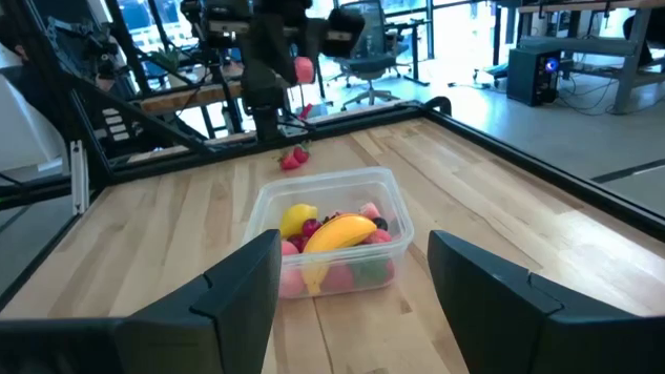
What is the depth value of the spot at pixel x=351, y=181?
17.3in

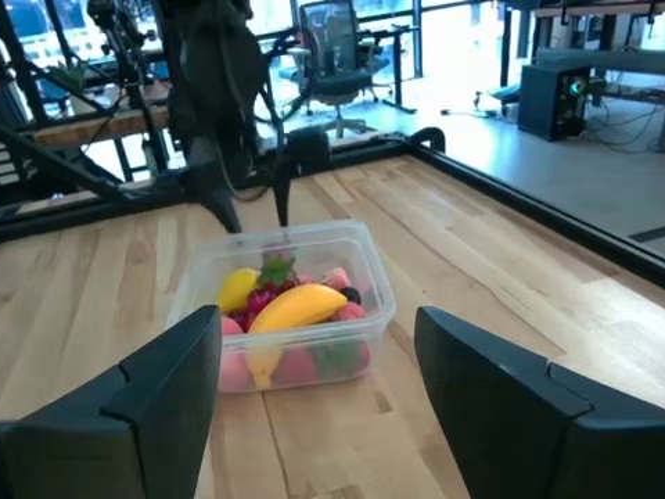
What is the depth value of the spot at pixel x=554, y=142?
123.3in

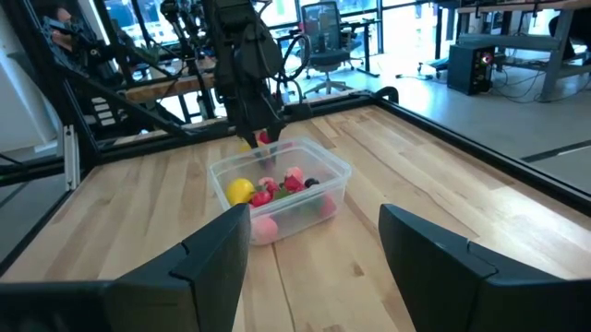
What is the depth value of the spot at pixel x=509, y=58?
124.3in

